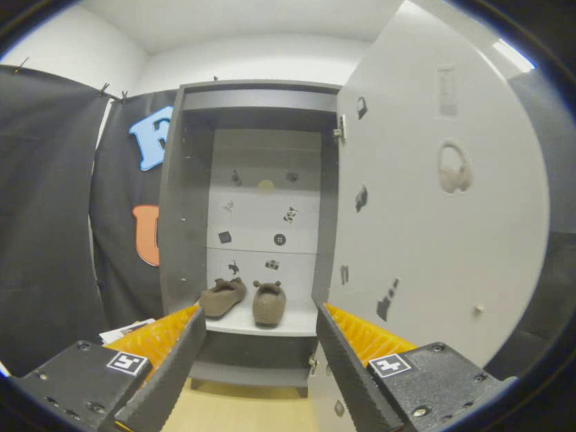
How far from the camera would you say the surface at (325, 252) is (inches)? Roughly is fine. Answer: The depth is 23 inches.
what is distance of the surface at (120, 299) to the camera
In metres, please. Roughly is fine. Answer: About 0.80 metres.
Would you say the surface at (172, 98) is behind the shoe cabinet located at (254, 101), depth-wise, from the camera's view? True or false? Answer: True.
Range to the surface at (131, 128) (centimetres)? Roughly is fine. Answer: Estimated at 85 centimetres.
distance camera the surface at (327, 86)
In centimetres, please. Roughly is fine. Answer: Roughly 44 centimetres.
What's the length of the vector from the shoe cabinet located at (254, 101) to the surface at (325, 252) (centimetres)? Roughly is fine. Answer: About 47 centimetres apart.
